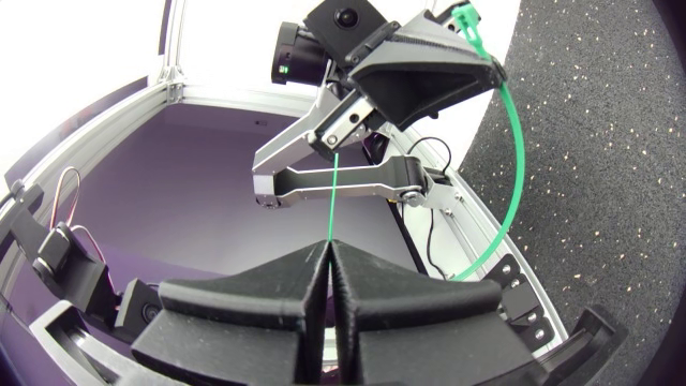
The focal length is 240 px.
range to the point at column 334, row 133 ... 6.1 inches
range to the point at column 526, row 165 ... 11.6 inches
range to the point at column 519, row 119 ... 12.2 inches
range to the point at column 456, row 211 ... 16.8 inches
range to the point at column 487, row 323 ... 1.4 inches
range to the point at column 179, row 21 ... 19.4 inches
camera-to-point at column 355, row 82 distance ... 5.1 inches
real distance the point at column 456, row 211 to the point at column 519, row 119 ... 8.3 inches
